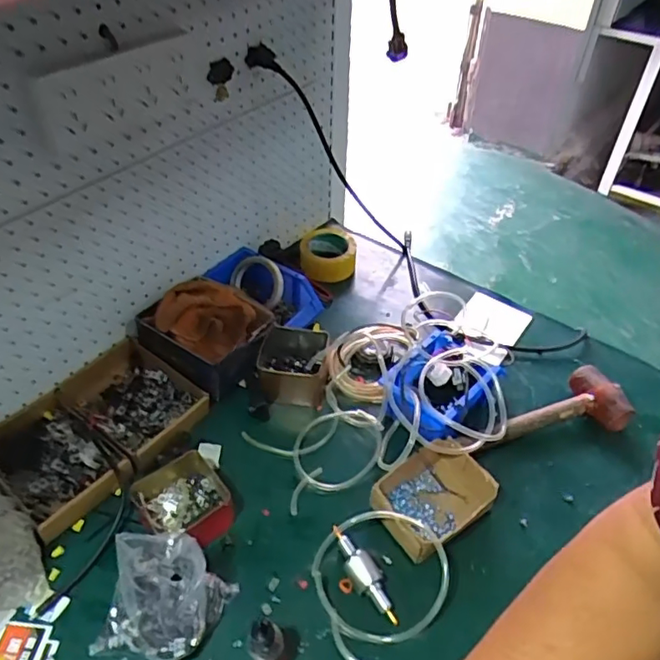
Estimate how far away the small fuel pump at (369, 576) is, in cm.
66.3
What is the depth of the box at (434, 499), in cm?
72.6
